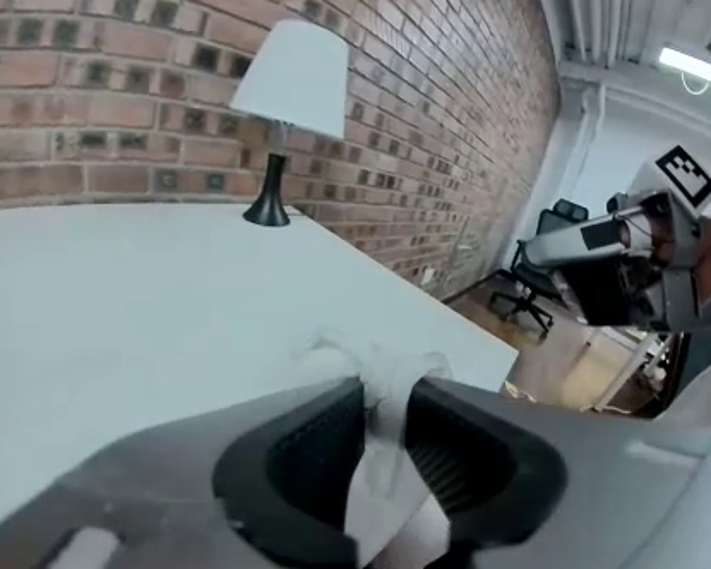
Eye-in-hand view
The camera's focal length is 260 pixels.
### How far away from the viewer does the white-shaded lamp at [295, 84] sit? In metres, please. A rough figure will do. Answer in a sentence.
The estimated depth of the white-shaded lamp at [295, 84] from the camera is 0.33 m.

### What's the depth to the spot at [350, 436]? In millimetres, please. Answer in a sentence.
The distance from the camera to the spot at [350, 436] is 103 mm.

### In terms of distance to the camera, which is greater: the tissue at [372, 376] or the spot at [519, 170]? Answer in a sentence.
Between the tissue at [372, 376] and the spot at [519, 170], the one lying at greater depth is the spot at [519, 170].

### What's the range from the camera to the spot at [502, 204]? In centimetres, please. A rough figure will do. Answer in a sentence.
The spot at [502, 204] appears at a camera distance of 195 cm.

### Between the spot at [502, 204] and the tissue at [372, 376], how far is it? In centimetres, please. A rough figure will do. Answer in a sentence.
The distance separating the tissue at [372, 376] and the spot at [502, 204] is roughly 234 cm.

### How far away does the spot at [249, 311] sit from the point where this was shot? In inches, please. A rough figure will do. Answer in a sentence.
The spot at [249, 311] appears at a camera distance of 11 in.

